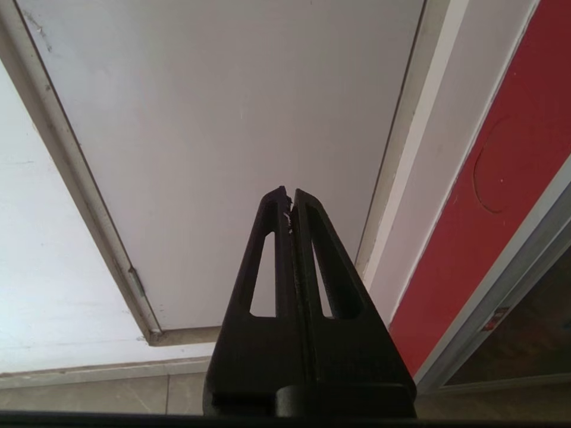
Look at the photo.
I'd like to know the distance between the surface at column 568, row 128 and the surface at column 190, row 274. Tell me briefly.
Estimated: 73.2 cm.
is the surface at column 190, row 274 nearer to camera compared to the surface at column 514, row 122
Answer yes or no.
no
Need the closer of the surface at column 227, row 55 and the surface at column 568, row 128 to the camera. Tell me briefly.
Looks like the surface at column 568, row 128.
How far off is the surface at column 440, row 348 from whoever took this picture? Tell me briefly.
Approximately 77.6 cm.
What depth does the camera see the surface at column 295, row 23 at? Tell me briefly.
Maybe 51.0 cm.
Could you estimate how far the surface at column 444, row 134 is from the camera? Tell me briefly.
61.4 cm.
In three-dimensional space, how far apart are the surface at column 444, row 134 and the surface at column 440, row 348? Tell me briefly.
It comes to 42.4 cm.
